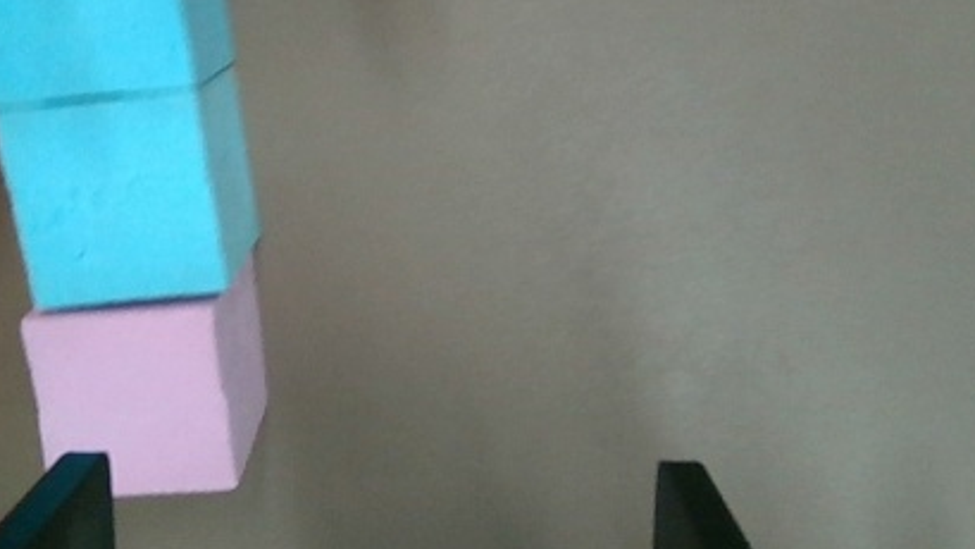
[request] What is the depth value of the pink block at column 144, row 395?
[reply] 27.1 centimeters
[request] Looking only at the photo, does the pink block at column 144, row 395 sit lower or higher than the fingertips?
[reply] Higher
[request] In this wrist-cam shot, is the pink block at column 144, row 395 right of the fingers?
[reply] No
